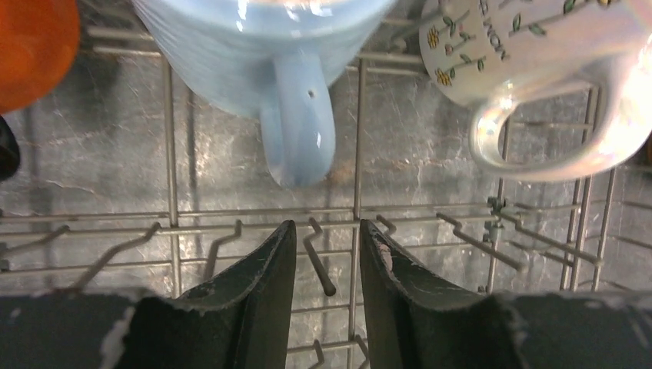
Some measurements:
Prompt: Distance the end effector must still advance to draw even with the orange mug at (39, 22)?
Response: 4.7cm

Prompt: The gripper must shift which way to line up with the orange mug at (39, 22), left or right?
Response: Left

